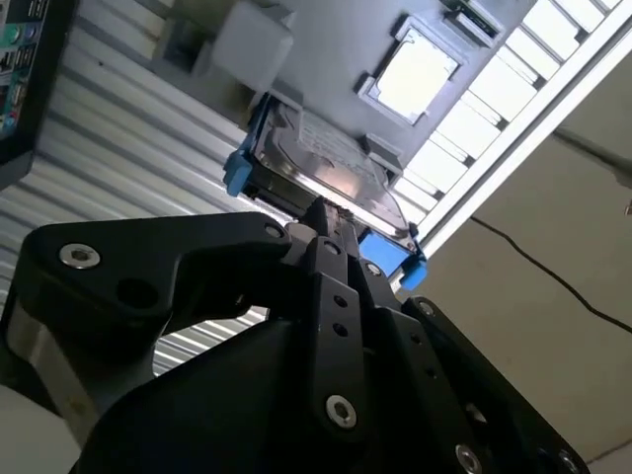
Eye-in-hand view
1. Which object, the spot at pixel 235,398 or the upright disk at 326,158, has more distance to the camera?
the upright disk at 326,158
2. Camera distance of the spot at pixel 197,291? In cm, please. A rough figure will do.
10 cm
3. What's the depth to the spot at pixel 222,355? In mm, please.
75 mm
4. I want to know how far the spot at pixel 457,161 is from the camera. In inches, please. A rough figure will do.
14 in
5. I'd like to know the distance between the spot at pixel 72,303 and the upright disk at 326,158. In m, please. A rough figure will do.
0.18 m
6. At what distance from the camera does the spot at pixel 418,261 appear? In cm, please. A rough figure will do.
21 cm
